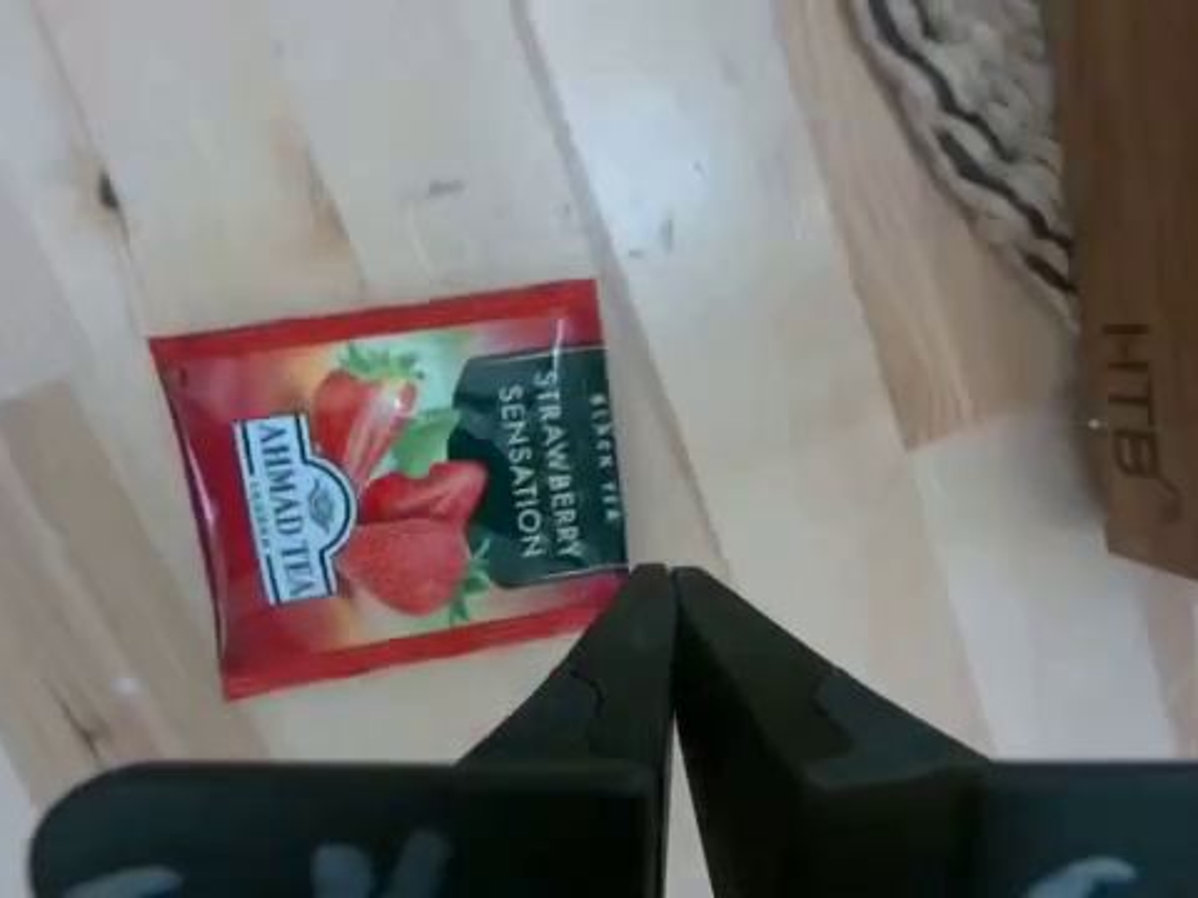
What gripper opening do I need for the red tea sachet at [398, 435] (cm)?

7.3 centimeters.

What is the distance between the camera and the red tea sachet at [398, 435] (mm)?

140 millimeters.

